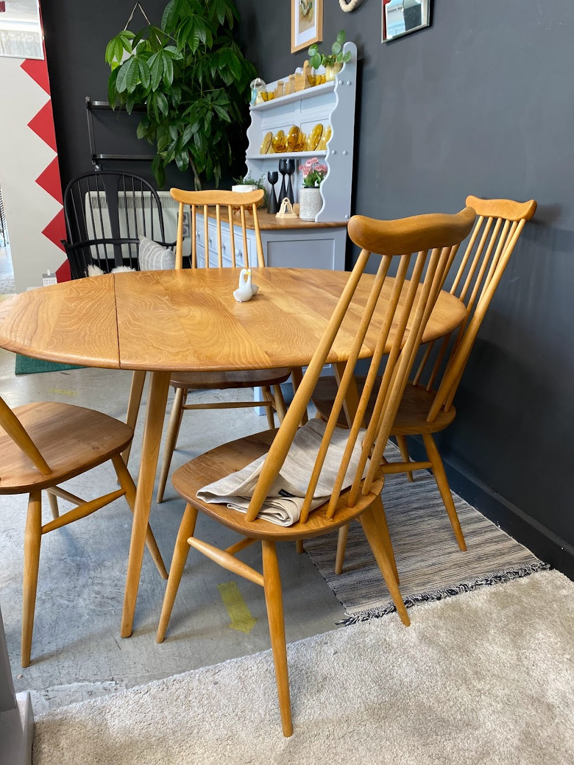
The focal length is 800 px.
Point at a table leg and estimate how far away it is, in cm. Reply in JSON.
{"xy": [145, 491], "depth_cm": 187.2}
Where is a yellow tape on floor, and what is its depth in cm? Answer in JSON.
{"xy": [237, 607], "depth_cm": 201.8}
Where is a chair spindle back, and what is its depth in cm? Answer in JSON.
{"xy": [380, 342], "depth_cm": 152.3}
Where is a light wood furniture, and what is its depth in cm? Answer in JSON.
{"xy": [367, 445], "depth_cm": 163.3}
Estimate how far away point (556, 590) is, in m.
2.09
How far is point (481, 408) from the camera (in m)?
2.45
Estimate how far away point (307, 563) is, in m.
2.19
